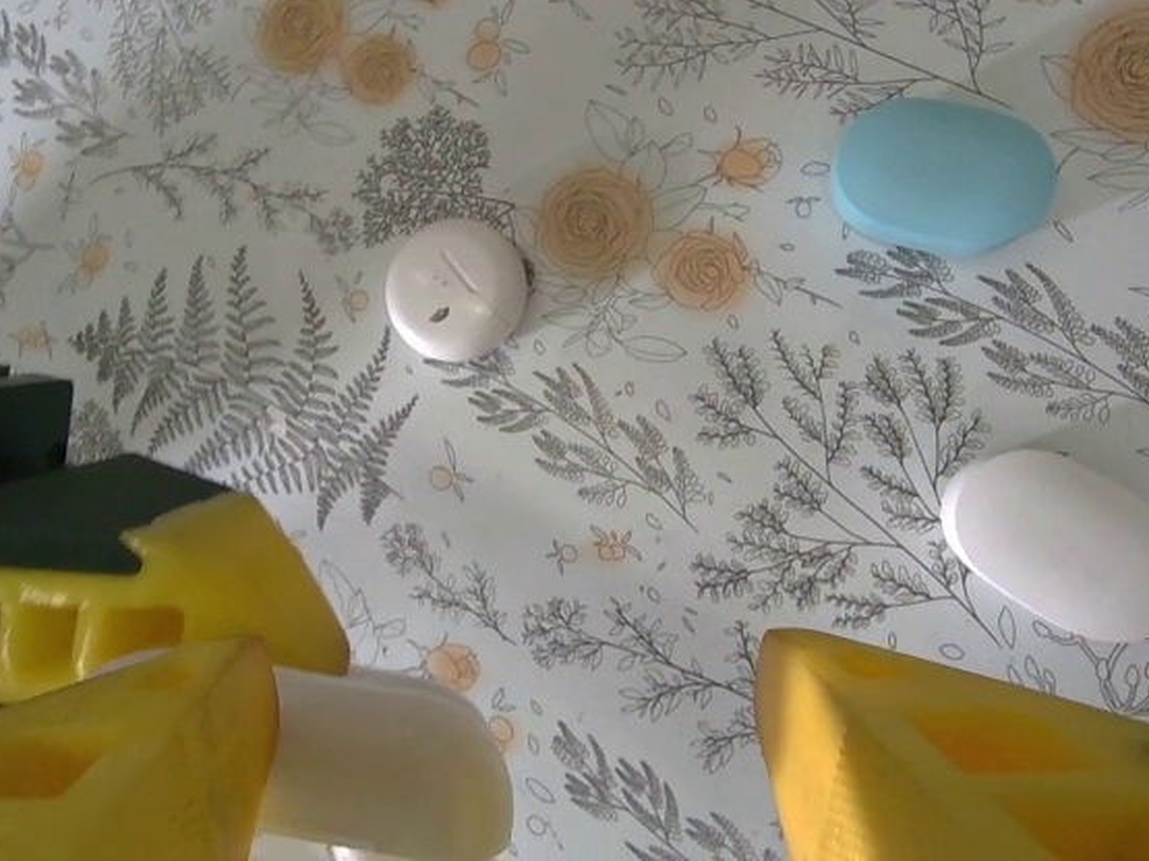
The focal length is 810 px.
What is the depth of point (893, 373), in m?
0.252
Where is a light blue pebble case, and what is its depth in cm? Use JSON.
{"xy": [945, 174], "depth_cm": 22.9}
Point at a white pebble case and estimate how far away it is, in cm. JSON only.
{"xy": [1058, 543], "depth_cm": 21.2}
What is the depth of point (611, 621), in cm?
26.7
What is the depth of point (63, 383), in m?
0.168
